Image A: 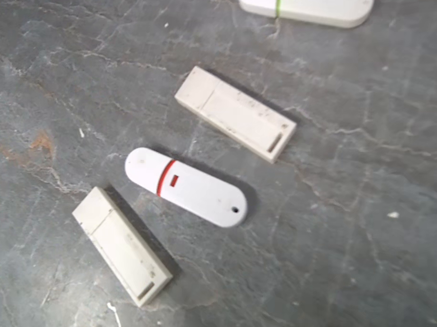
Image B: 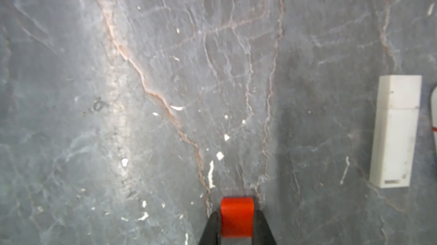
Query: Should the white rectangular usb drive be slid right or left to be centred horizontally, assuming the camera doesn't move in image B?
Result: Left
